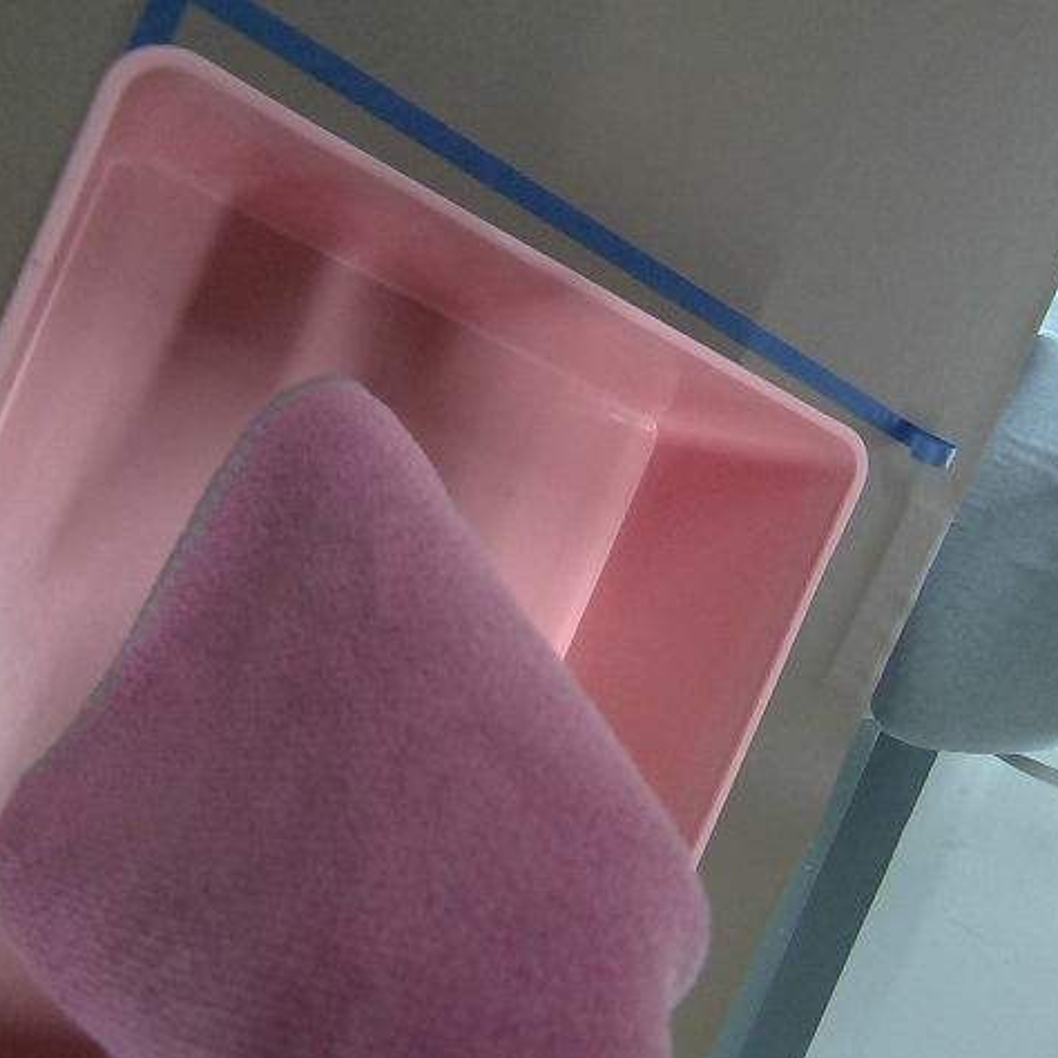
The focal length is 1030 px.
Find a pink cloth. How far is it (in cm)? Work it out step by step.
Pixel: (340, 826)
Endpoints: (66, 1009), (566, 669)
Span in the image = sqrt((566 - 66)**2 + (1009 - 669)**2) = 605 px
True span ~ 9.0 cm
Depth = focal length * true span / span in the image = 1030 * 9.0 / 605 = 15.3 cm
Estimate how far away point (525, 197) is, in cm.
36.6
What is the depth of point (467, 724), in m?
0.158
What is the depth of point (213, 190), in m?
0.312
